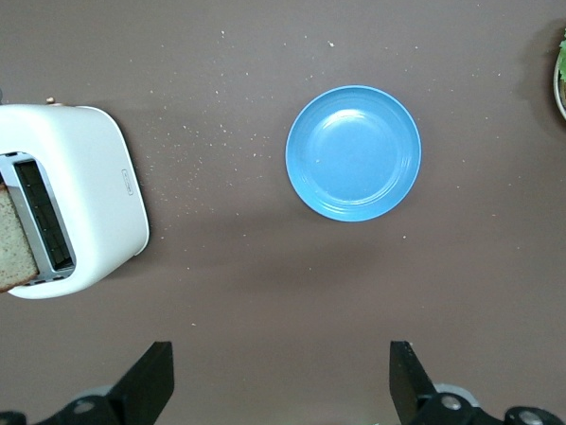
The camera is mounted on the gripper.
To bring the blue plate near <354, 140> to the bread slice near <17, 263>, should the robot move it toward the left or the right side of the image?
left
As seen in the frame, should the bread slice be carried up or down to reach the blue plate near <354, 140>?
up
